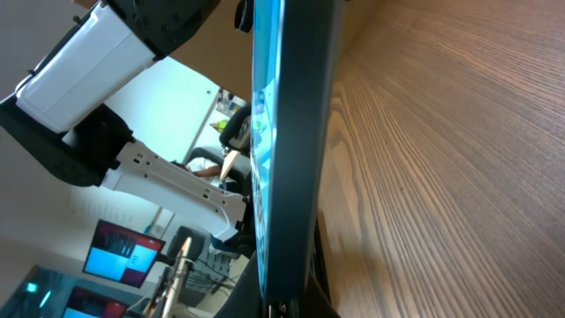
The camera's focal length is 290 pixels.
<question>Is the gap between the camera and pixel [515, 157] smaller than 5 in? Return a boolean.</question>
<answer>false</answer>
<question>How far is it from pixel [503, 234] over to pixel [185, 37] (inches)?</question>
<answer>about 13.0 in</answer>
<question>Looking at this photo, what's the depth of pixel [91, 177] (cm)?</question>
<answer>about 34.0 cm</answer>
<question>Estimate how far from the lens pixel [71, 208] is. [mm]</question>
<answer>about 3001 mm</answer>
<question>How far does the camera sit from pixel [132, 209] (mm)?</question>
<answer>about 3083 mm</answer>
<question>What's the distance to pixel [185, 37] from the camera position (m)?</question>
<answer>about 0.236 m</answer>
